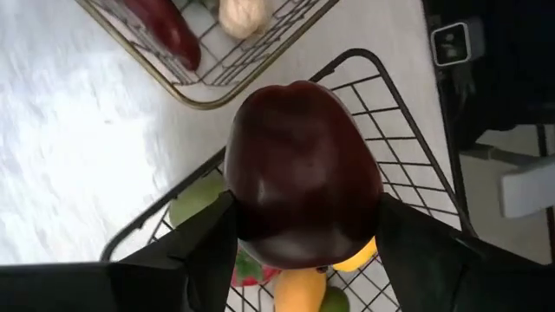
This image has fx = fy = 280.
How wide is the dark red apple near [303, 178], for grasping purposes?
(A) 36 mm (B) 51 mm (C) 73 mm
(B) 51 mm
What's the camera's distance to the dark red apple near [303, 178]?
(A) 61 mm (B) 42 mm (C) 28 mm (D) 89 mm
(D) 89 mm
